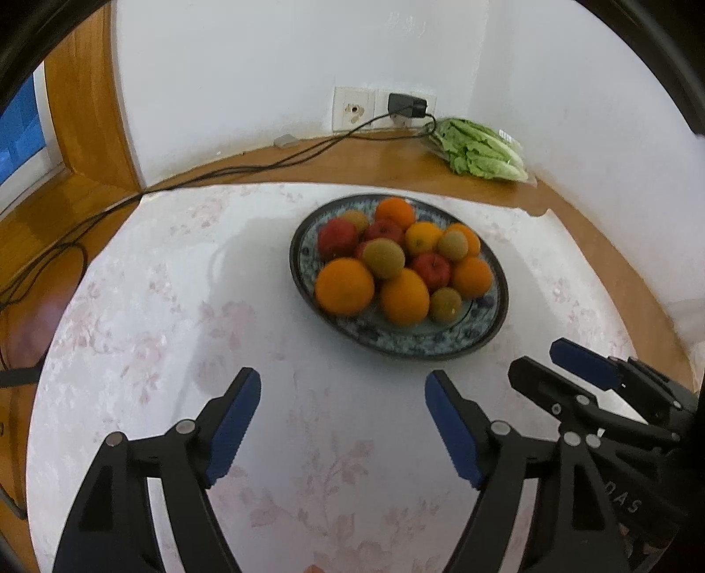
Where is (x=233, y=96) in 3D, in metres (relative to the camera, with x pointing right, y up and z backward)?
(-0.153, 0.289, -0.281)

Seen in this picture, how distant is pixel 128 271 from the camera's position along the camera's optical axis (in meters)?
0.187

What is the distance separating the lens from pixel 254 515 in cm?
10.1

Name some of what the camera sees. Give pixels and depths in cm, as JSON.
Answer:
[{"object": "blue patterned plate", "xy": [441, 346], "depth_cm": 16.1}, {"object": "bagged lettuce", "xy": [478, 150], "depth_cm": 35.4}, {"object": "charger", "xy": [408, 106], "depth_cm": 36.5}]

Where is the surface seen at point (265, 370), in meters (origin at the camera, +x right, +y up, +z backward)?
(-0.045, -0.041, -0.153)

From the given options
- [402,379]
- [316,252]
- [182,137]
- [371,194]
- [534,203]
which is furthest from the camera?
[534,203]

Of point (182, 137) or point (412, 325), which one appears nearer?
point (412, 325)

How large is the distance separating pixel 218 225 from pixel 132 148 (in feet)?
0.689

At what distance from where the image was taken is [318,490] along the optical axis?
115 mm

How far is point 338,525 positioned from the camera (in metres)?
0.103

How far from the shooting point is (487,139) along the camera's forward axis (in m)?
0.351

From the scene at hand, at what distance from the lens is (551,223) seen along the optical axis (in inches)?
11.91

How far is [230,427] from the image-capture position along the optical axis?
7.8 cm

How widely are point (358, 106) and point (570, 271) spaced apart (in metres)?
0.426

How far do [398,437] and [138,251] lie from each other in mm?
268

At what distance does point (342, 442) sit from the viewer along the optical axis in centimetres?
13.2

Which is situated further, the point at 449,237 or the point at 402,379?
the point at 449,237

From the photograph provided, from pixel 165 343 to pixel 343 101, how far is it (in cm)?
44.8
